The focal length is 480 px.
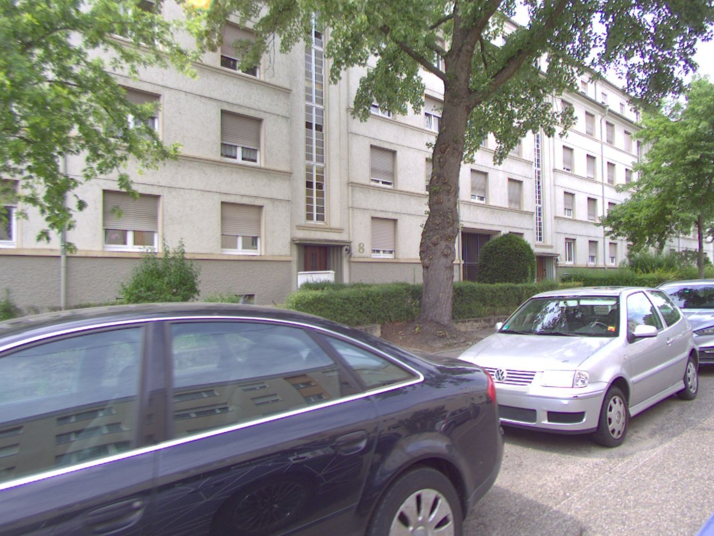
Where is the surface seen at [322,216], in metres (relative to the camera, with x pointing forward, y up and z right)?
(20.76, 2.15, -1.51)

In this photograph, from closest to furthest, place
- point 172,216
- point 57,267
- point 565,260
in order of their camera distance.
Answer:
point 57,267 < point 172,216 < point 565,260

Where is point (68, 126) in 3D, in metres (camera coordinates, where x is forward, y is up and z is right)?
(5.94, 1.70, -3.60)

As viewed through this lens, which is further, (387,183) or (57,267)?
(387,183)

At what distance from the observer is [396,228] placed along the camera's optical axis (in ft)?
70.3

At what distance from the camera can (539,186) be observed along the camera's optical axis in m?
30.5

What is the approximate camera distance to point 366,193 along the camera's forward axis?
2011 cm

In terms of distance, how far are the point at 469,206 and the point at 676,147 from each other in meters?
9.24

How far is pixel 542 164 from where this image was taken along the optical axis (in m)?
30.9

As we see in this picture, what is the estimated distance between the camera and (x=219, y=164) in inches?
624

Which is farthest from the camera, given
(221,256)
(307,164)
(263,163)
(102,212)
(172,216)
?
(307,164)

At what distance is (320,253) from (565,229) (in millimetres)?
19619

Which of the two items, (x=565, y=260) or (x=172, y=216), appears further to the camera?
(x=565, y=260)

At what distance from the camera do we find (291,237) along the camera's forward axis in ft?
58.1

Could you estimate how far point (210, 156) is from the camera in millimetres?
15661

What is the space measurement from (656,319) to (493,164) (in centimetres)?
2161

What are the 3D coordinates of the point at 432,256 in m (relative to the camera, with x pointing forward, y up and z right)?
(10.59, 0.25, 1.64)

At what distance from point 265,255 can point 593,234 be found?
87.1ft

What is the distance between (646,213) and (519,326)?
21.5m

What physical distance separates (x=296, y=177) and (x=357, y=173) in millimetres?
2992

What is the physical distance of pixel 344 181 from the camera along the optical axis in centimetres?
1944

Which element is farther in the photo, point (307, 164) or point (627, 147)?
point (627, 147)

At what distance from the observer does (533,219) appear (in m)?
28.9
